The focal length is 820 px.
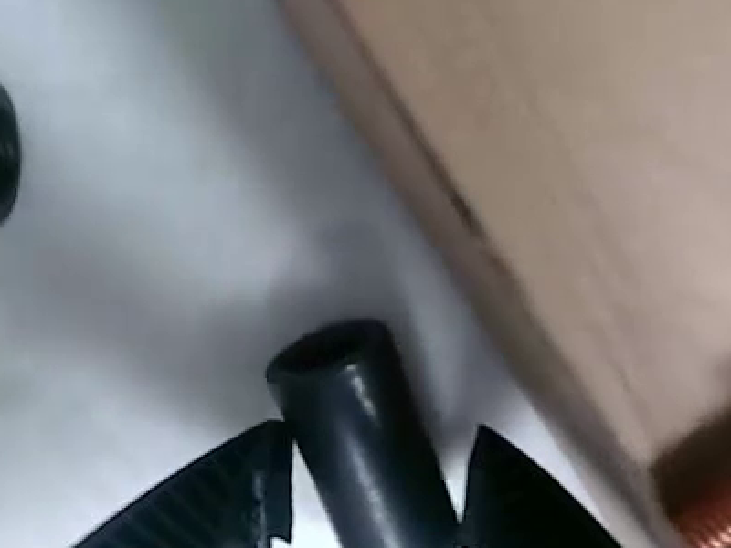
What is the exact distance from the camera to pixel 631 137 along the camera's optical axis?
11.6cm

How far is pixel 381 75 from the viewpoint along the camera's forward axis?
0.108 meters

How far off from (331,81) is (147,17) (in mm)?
24

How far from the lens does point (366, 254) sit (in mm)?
113

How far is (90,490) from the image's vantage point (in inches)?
4.60

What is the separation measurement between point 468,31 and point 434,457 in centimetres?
5.8

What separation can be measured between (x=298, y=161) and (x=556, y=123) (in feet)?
0.116

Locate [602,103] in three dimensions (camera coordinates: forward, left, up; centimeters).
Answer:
(11.4, -3.2, 2.3)

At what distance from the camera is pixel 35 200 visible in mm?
107

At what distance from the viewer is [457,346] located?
11.7cm

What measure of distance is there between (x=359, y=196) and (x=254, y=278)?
0.059 feet

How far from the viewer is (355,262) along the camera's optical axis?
0.372 feet

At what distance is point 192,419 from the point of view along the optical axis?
116 millimetres

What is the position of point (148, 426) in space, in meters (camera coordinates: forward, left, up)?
(0.116, 0.031, -0.022)

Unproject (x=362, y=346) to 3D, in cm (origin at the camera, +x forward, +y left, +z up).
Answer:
(11.1, 0.0, -1.0)

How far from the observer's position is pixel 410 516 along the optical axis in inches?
4.42

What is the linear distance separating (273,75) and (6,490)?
0.228 ft

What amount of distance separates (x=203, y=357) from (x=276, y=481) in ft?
0.066
